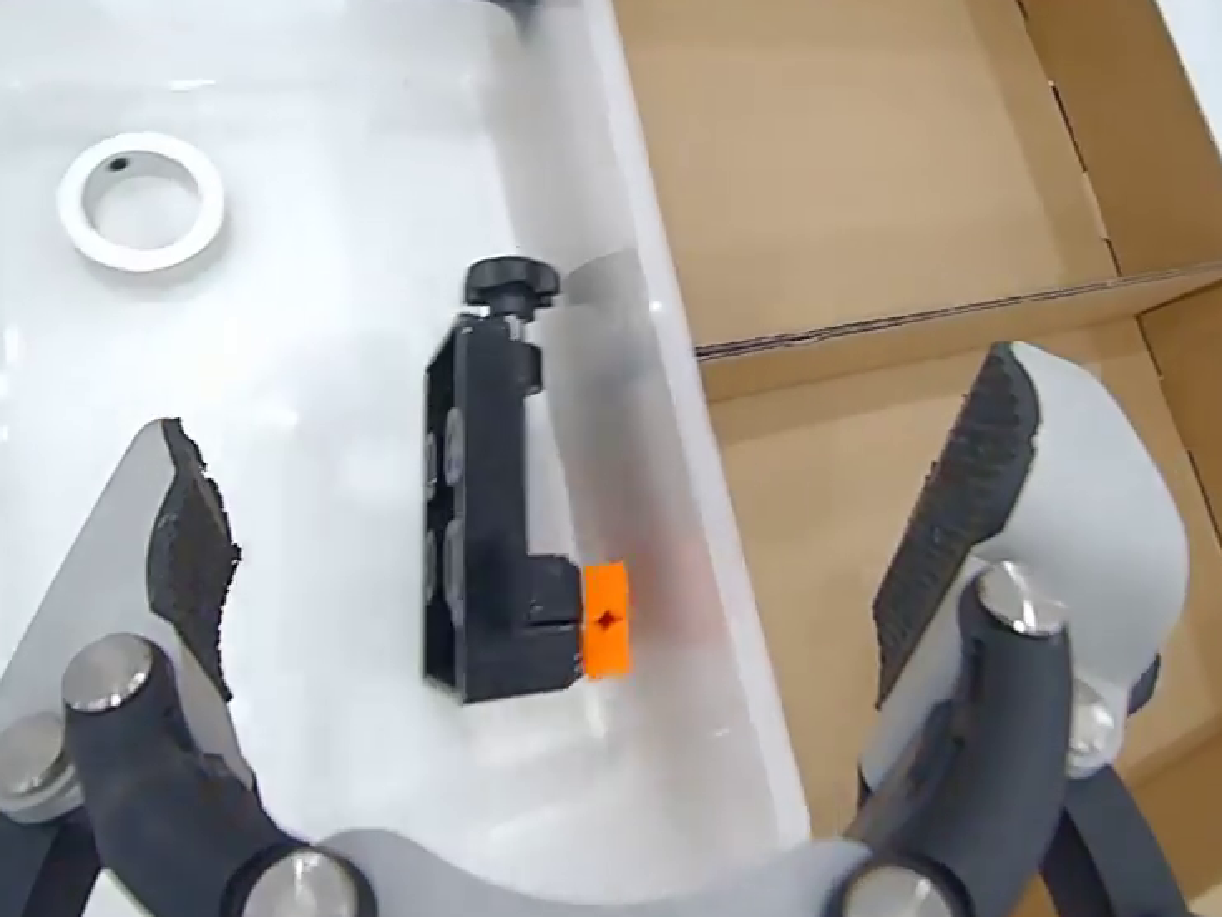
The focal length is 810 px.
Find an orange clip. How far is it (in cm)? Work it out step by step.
Pixel: (601, 580)
Opposite edges: (606, 565), (606, 676)
Size in the image = 676 − 565 = 111 px
Real size ≈ 3.0 cm
Depth = focal length × real size ÷ size in the image = 810 × 3.0 ÷ 111 = 21.9 cm
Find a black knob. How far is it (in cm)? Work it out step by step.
Pixel: (520, 288)
Opposite edges: (465, 275), (558, 296)
Size in the image = √((558 − 465)² + (296 − 275)²) = 95 px
Real size ≈ 3.0 cm
Depth = focal length × real size ÷ size in the image = 810 × 3.0 ÷ 95 = 25.6 cm
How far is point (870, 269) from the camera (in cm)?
35.8
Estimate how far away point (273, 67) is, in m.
0.296
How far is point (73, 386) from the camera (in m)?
0.247
